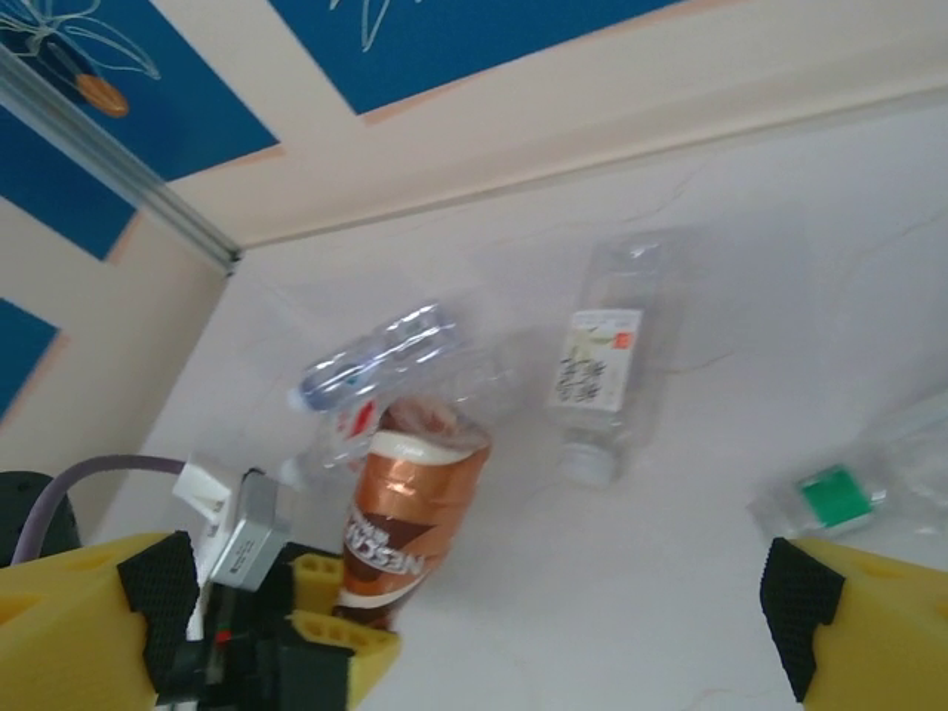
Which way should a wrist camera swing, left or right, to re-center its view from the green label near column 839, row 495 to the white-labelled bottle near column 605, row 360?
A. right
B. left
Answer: B.
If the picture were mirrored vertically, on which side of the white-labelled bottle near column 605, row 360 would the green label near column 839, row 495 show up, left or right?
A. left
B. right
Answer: B.
